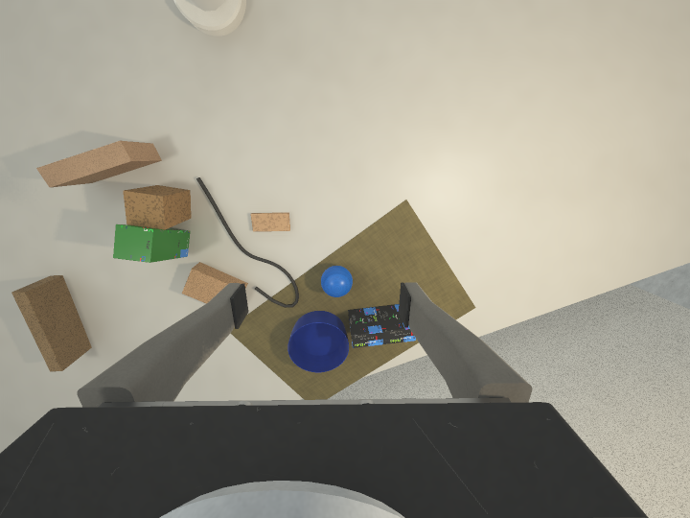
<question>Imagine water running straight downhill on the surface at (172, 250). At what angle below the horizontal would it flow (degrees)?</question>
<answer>90</answer>
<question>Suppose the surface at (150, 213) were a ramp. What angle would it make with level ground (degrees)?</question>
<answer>0</answer>
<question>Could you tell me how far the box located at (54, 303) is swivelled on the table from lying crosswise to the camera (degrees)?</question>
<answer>90</answer>
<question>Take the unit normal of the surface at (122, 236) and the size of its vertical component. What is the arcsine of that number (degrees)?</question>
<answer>74</answer>
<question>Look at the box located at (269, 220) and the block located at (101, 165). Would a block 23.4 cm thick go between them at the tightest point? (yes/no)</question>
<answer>no</answer>
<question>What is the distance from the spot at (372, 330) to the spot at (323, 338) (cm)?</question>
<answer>13.2</answer>
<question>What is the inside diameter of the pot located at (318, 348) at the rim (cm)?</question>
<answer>11.2</answer>
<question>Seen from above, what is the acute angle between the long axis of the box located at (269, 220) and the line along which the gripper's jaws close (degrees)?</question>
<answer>0</answer>
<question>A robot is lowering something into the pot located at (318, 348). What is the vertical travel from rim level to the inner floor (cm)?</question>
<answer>4.3</answer>
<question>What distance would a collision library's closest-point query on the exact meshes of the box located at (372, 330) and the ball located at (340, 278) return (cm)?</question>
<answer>5.1</answer>
